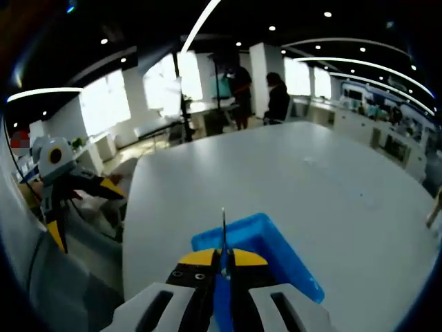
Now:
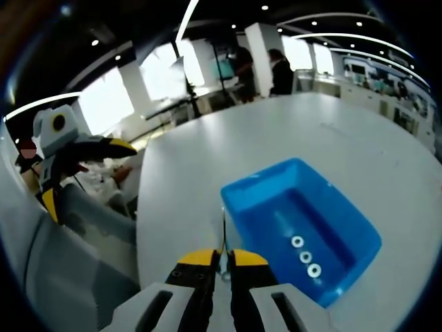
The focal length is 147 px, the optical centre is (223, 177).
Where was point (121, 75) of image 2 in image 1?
[124, 78]
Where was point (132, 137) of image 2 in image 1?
[125, 143]
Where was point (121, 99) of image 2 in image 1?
[119, 103]
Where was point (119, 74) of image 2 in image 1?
[122, 77]
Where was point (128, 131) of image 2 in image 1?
[122, 137]
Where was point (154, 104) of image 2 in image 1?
[150, 112]
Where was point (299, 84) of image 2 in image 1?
[294, 108]
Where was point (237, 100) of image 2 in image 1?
[231, 120]
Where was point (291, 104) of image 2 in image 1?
[283, 135]
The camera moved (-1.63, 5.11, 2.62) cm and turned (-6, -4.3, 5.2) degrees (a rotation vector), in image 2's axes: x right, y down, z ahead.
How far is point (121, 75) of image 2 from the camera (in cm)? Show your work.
Match in image 1: (124, 78)
Lens distortion: too large to triangulate
Depth by eye ≈ 244.8 cm
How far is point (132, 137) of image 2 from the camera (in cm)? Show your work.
Match in image 1: (125, 143)
Lens distortion: too large to triangulate
Depth by eye ≈ 347.8 cm
